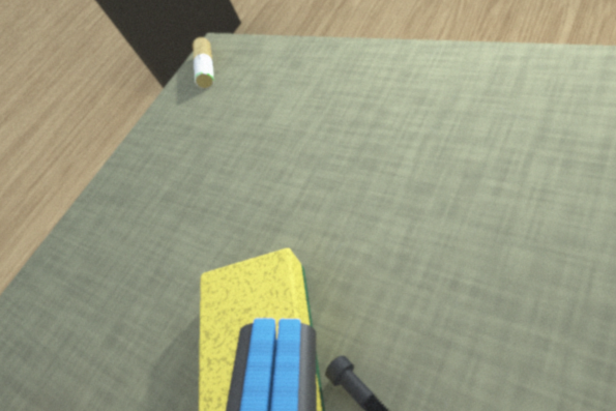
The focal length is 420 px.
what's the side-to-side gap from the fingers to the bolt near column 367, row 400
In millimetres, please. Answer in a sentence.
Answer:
The off-center distance of the bolt near column 367, row 400 from the gripper centerline is 38 mm right.
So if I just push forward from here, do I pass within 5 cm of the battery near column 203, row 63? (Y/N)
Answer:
N.
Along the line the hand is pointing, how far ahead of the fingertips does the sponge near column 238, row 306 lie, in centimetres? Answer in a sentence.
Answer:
In the pointing direction, the distance still to close between the jaws and the sponge near column 238, row 306 is 9.0 cm.
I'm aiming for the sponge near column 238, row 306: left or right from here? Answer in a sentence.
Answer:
To grasp the sponge near column 238, row 306, the jaws have to slide left.
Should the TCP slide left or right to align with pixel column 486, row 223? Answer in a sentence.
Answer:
Relative to the gripper, pixel column 486, row 223 is on the right.
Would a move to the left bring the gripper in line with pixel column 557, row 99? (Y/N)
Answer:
N.
